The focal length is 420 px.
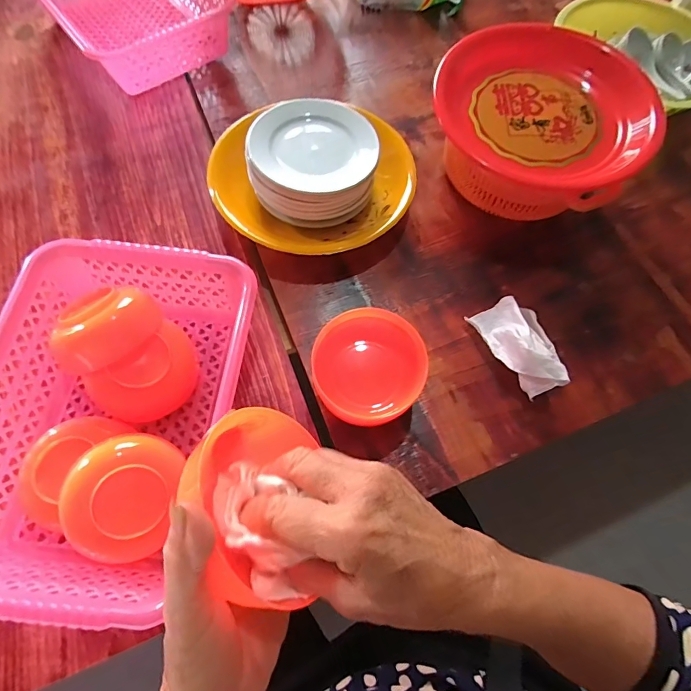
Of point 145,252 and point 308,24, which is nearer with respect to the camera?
point 145,252

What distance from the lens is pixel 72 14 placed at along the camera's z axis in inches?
25.74

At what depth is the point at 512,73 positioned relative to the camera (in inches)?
20.54

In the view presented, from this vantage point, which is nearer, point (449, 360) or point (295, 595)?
point (295, 595)

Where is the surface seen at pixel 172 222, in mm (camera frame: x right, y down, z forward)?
(-211, -149, 514)

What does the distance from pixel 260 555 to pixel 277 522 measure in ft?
0.099

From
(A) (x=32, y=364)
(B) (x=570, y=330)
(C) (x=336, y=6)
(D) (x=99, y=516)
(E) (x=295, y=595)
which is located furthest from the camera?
(C) (x=336, y=6)

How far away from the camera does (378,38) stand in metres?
0.687

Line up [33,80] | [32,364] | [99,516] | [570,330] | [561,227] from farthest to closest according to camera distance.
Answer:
[33,80] → [561,227] → [570,330] → [32,364] → [99,516]

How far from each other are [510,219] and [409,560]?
17.56 inches

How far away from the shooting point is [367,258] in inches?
19.57

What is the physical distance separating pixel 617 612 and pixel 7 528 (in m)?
0.472

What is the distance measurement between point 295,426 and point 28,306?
30.2cm

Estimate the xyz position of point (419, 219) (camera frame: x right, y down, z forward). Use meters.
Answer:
(0.094, -0.159, 0.533)

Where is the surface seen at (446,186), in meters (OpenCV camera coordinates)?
(0.132, -0.208, 0.552)

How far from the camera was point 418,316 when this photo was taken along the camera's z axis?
474 mm

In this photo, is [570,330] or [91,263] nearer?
[91,263]

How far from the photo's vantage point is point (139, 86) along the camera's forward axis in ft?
1.943

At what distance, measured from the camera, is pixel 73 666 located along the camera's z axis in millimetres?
341

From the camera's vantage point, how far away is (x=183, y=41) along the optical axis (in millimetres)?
562

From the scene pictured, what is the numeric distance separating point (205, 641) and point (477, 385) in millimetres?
331

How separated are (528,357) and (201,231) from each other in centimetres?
39.6

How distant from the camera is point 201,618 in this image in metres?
0.194
